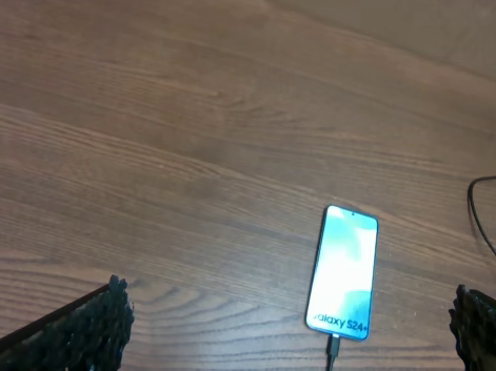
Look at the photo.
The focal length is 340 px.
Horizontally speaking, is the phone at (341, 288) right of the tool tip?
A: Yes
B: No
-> A
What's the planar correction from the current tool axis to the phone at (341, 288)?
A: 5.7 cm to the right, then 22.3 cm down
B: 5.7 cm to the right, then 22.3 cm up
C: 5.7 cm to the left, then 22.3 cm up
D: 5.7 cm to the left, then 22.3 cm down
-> A
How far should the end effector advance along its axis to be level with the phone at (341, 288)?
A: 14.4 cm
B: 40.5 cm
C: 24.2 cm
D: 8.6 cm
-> C
